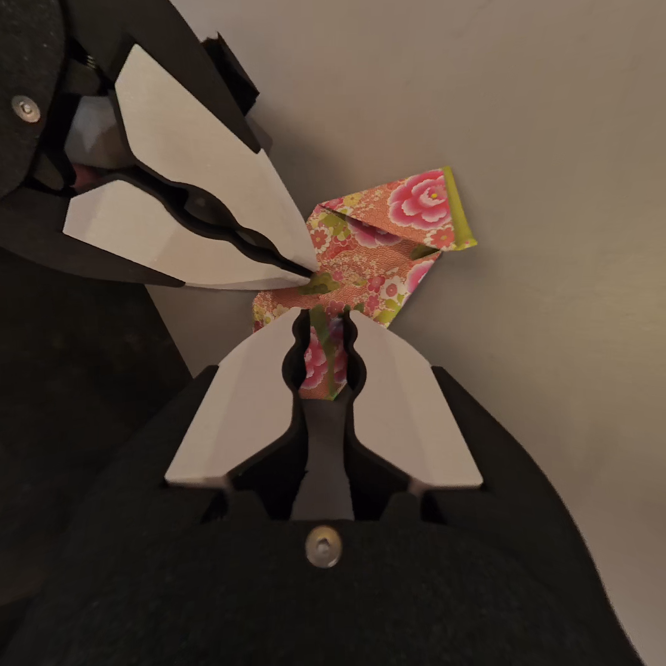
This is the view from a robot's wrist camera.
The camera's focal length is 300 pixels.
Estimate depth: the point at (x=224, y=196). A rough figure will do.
4 inches
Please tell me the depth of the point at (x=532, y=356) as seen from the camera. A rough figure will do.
5 inches
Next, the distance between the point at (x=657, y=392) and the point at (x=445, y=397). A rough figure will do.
3 inches
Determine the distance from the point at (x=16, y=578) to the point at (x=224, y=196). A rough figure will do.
7 inches
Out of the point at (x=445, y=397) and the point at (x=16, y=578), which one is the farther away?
the point at (x=16, y=578)
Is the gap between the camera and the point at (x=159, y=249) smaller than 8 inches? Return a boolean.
true
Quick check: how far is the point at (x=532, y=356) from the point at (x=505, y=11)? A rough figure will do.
5 inches
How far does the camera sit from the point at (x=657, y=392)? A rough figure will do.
4 inches
